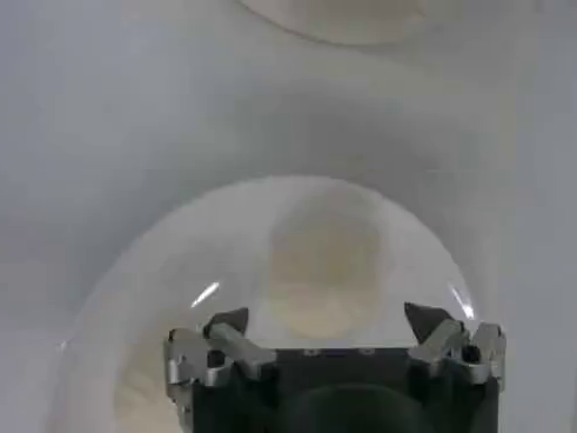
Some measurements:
What's the camera's distance to the spot at pixel <406, 334> in mm? Roughly is fine. Write numbers in words. three hundred two millimetres
Give the depth of the spot at pixel <62, 415> relative to the camera. [mm] Roughly is fine. Write numbers in words. two hundred thirty-four millimetres
Quick one: depth of the spot at pixel <115, 64> in mm? Roughly is fine. Write numbers in words. two hundred sixty-five millimetres
Estimate, in the real 3D scene, the distance from the spot at pixel <406, 334> to the spot at pixel <158, 79>. [mm] Roughly is fine. Write numbers in words. two hundred sixty-six millimetres
How far is the spot at pixel <418, 114> to the spot at pixel <199, 38> in mm? Roughly is fine. Write numbers in words. one hundred eighty-four millimetres
How far is the spot at pixel <115, 64> from the spot at pixel <374, 112> in mm? Roughly is fine. Write numbers in words. one hundred ninety-two millimetres
Please tell me the depth of the spot at pixel <418, 114> as seen from the camera. [mm] Roughly is fine. Write numbers in words. three hundred nineteen millimetres
